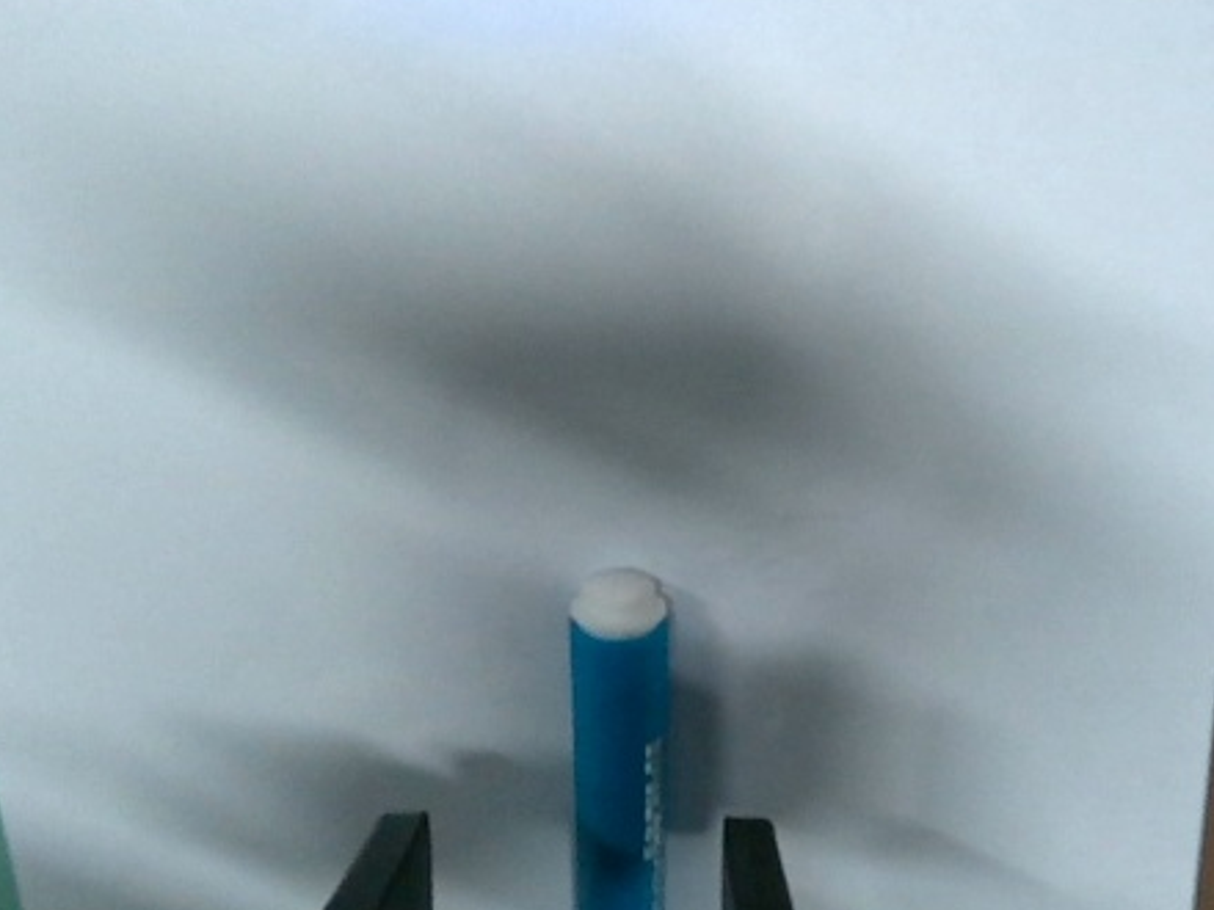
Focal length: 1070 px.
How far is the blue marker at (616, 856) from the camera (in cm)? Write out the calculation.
Physical size ≈ 1.5 cm
Endpoints: (573, 856), (662, 858)
Size in the image = √((662 - 573)² + (858 - 856)²) = 89 px
Depth = focal length · physical size / size in the image = 1070 · 1.5 / 89 = 18.0 cm
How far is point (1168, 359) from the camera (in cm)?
16.2
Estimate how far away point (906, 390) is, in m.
0.164
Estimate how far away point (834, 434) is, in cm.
16.6
